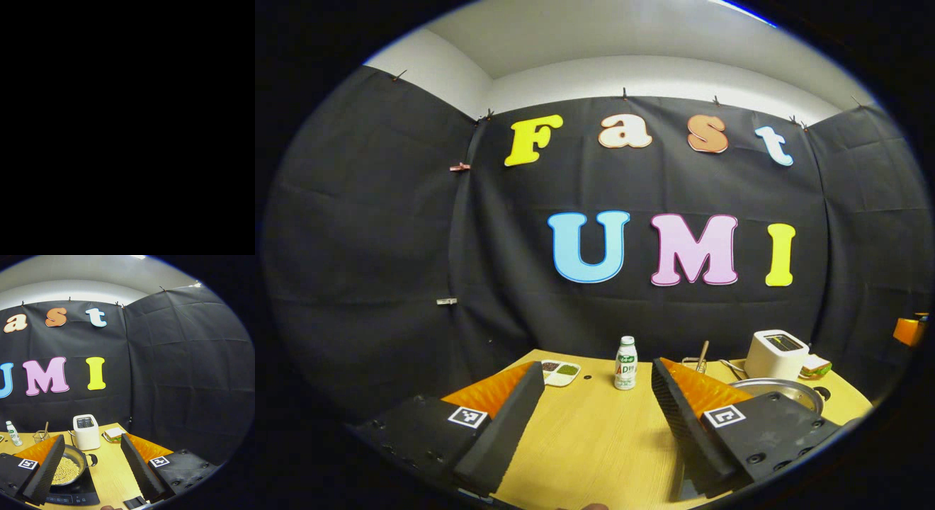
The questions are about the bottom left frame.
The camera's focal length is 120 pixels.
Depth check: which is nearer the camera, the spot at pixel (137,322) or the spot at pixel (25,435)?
The spot at pixel (25,435) is in front.

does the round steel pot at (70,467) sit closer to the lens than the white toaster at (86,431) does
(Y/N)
Y

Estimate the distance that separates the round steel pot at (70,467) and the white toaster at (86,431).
About 22.3 cm apart.

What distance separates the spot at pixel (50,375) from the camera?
I'd estimate 75.0 cm.

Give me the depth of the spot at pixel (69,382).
Roughly 84.7 cm.

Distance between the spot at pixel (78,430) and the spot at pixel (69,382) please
Looks like 53.1 cm.

